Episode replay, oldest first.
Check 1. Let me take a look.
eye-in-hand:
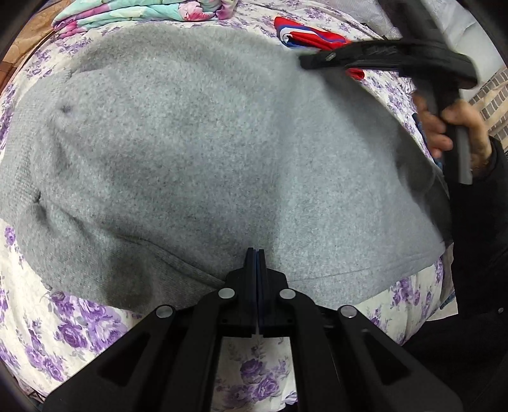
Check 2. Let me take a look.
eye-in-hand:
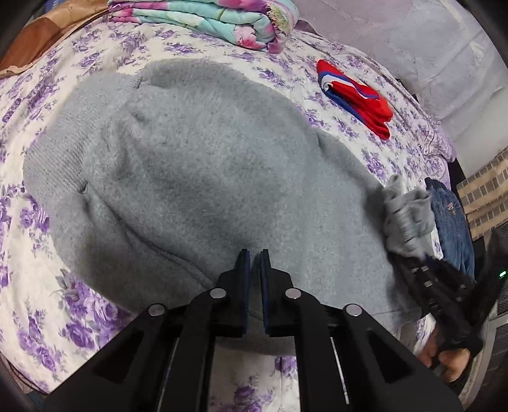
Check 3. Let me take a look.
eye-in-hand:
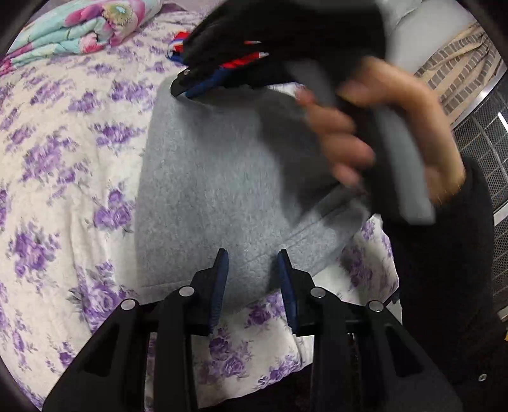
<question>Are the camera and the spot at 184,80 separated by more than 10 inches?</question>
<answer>nope</answer>
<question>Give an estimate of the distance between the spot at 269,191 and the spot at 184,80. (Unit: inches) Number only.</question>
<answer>5.0</answer>
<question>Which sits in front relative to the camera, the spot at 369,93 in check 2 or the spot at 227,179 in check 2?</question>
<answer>spot at 227,179 in check 2</answer>
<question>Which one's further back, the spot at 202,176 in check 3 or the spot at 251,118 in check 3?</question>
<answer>spot at 251,118 in check 3</answer>
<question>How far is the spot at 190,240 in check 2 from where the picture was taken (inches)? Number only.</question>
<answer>3.8</answer>
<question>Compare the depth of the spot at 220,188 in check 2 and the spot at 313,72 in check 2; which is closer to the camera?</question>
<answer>spot at 220,188 in check 2</answer>
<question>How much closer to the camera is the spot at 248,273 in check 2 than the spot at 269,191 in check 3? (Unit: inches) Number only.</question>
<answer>3.0</answer>
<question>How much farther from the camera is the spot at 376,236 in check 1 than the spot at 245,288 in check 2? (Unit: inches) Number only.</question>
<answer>3.1</answer>
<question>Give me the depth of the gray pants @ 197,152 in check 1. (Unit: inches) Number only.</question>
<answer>4.5</answer>
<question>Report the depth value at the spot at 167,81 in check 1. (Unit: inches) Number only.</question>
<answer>4.4</answer>
